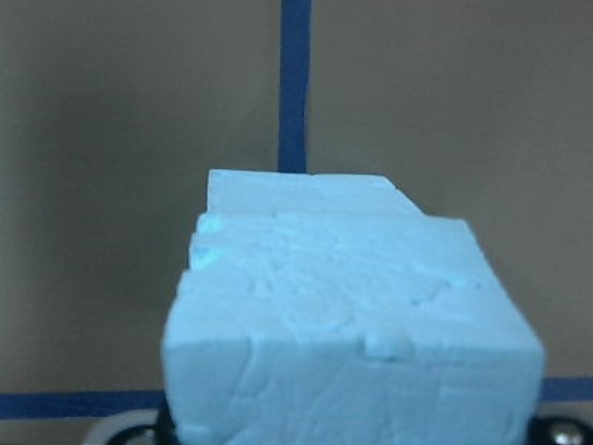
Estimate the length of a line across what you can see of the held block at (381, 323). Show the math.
Physical span ≈ 6.1 cm
Edge pixels: (166, 323), (527, 323)
Span in pixels = 527 - 166 = 361 px
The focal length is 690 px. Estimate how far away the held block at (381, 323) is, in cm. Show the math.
Depth = focal length * physical span / span in pixels = 690 * 6.1 / 361 = 11.7 cm
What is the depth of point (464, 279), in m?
0.131
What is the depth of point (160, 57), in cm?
22.8
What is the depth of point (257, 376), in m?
0.112
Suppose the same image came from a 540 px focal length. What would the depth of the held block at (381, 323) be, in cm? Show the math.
Depth = focal length * physical span / span in pixels = 540 * 6.1 / 361 = 9.1 cm
